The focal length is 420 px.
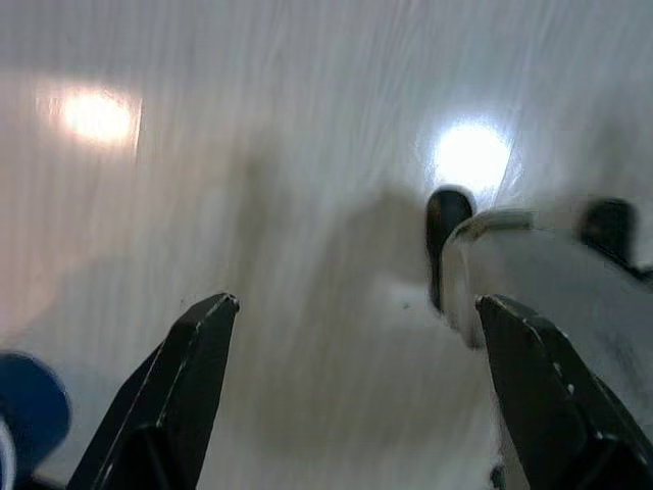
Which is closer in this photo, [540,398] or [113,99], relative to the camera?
[540,398]

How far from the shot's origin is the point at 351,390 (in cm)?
68.0

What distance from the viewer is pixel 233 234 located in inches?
26.22

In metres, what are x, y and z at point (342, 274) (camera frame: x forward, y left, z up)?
(0.639, -0.021, -0.046)

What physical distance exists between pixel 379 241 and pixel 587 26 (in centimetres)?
38.5

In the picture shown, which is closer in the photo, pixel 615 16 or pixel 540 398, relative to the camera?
pixel 540 398

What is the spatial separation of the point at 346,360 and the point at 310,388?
0.085 metres

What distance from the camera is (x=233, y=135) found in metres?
0.636

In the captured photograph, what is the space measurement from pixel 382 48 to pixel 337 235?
27.1cm

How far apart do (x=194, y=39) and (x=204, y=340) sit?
2.143 ft

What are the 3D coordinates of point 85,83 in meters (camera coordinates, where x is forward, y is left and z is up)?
(0.657, 0.388, 0.257)

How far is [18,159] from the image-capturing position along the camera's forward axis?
2.297 ft

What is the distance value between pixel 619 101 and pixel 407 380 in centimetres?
48.8

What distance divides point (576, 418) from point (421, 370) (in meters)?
0.610

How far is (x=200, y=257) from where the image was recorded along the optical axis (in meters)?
0.683

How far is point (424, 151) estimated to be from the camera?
58.7 centimetres

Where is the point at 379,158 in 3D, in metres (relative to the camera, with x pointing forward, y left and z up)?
(0.600, -0.073, 0.124)

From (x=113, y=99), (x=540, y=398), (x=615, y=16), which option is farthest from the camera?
(x=113, y=99)

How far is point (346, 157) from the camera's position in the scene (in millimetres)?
606

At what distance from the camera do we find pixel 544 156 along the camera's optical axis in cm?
55.9

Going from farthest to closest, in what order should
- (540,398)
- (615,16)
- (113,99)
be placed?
(113,99), (615,16), (540,398)

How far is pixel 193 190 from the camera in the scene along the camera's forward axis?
0.664 metres

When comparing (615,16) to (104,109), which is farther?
(104,109)
